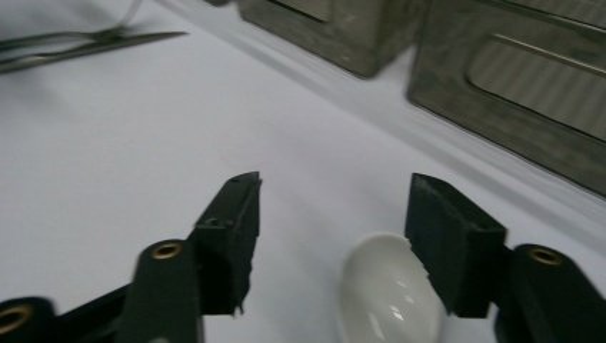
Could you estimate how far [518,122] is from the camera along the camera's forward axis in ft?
0.533

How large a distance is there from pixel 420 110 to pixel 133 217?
7.39 inches

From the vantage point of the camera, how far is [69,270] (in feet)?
0.534

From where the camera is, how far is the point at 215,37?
27.0 centimetres

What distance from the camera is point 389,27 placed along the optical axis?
0.654ft

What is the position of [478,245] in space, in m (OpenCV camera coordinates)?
(0.039, 0.016, 0.068)

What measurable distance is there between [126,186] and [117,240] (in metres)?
0.036

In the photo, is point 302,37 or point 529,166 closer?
point 529,166

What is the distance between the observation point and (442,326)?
0.436ft

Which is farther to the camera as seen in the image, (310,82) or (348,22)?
(310,82)

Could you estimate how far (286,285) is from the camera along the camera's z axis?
0.149 m

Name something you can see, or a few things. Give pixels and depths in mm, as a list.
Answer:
- spoon (389, 293): 142 mm

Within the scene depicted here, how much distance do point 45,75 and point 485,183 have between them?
343 mm

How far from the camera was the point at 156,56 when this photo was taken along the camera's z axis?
0.262 meters

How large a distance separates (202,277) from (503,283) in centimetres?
6.7

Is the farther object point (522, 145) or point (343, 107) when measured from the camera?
point (343, 107)

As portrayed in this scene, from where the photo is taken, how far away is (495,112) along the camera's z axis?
0.551 ft

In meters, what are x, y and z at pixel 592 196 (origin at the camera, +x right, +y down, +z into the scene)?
(0.150, 0.012, 0.159)
